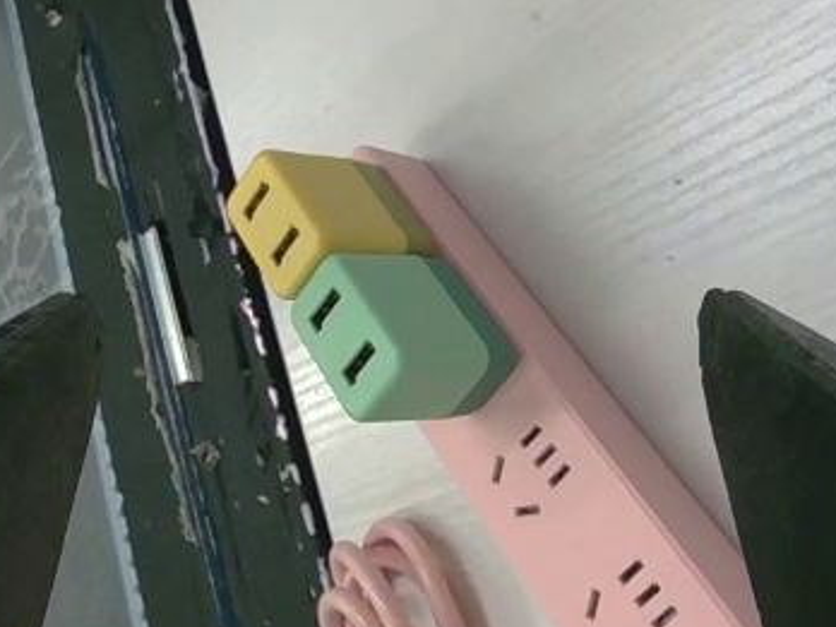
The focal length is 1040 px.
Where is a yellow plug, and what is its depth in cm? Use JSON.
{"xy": [315, 207], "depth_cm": 27.5}
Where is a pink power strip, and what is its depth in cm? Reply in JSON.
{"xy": [625, 560], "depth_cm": 25.2}
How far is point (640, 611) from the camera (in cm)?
24.8
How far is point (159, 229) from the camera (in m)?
0.443
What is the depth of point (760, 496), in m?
0.123
